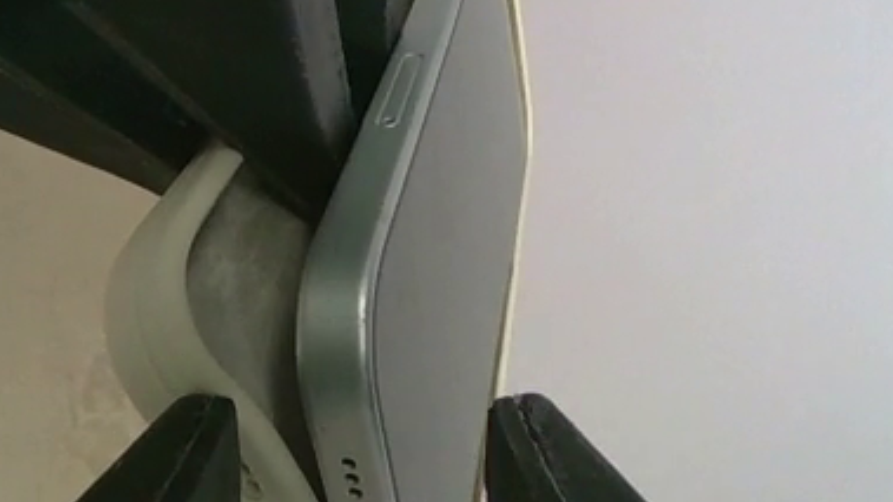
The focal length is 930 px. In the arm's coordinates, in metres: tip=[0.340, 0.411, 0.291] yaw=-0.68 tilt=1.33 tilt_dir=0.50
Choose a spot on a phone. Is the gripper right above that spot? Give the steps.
Phone: pixel (406, 295)
Going straight down, the gripper lands at: (362, 445)
Gap right in the image ≈ -0.003 m
Gap up in the image ≈ 0.015 m
Image right, in the arm's axes = (cos(yaw), sin(yaw)) = (cos(-0.68), sin(-0.68)) = (0.778, -0.629)
Image up, in the arm's axes = (-sin(yaw), cos(yaw)) = (0.629, 0.778)
Move = gap right · image right + gap up · image up = -0.003 · (0.778, -0.629) + 0.015 · (0.629, 0.778) = (0.007, 0.014) m
Goal = tip + move = (0.340, 0.411) + (0.007, 0.014) = (0.347, 0.425) m
Distance to move = √(0.007² + 0.014²) = 0.016 m
Lined up (within 0.02 m)? 0.016 < 0.02, so yes
